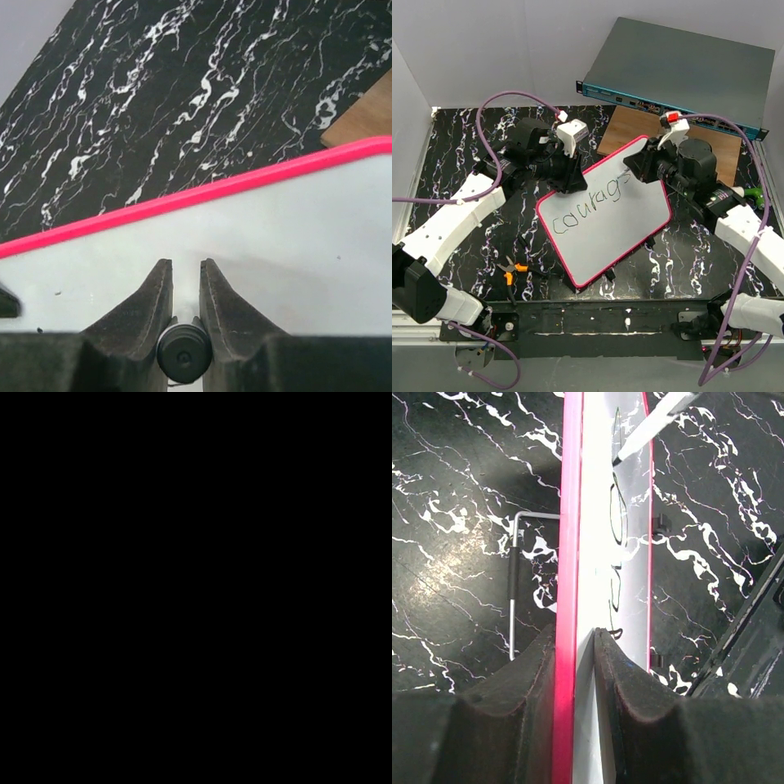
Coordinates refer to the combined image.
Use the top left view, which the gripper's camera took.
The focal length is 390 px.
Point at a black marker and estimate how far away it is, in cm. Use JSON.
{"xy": [184, 352], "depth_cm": 9.7}
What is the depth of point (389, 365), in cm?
3.3
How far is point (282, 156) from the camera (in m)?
0.44
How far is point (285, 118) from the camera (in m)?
0.46
